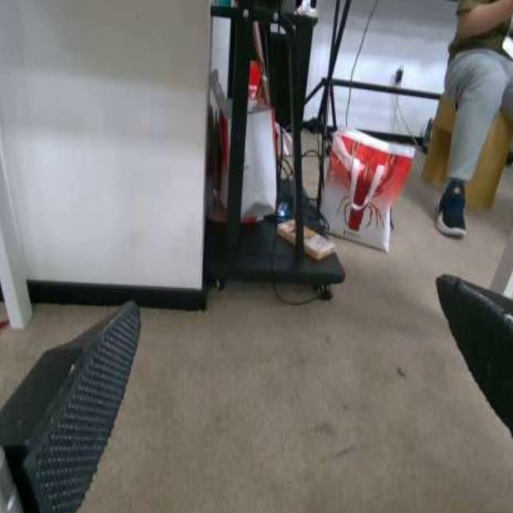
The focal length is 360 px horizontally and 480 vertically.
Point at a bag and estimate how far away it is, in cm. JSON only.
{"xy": [370, 168], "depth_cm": 128.5}
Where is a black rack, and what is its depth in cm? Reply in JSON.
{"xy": [242, 252], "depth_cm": 106.7}
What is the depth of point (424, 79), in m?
2.79
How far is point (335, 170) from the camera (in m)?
1.34
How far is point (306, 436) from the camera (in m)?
0.71
